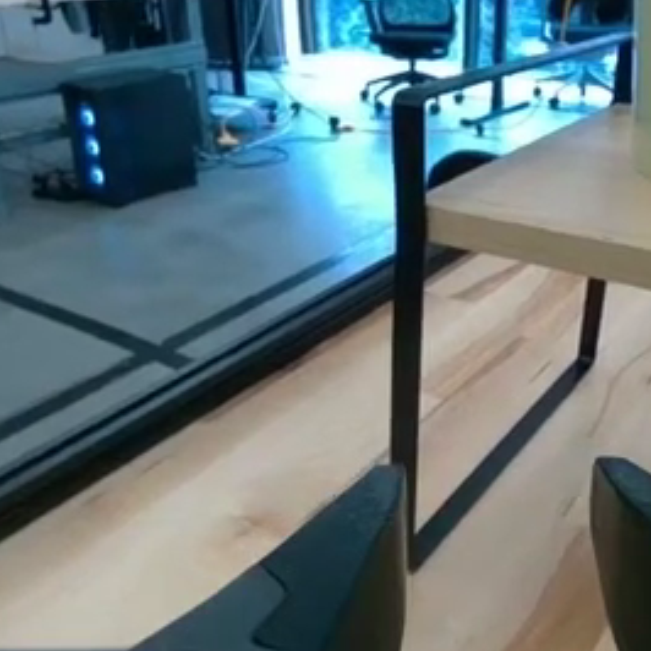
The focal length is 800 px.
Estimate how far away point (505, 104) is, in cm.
478.8
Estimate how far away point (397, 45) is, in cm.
484.4
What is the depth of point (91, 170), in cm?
317.5
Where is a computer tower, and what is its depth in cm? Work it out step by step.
Location: (133, 126)
Opposite edges: (70, 148), (196, 127)
Apparent span = √((196 - 70)² + (148 - 127)²) = 128 px
True span ≈ 50.8 cm
Depth = focal length · true span / apparent span = 800 · 50.8 / 128 = 317.5 cm
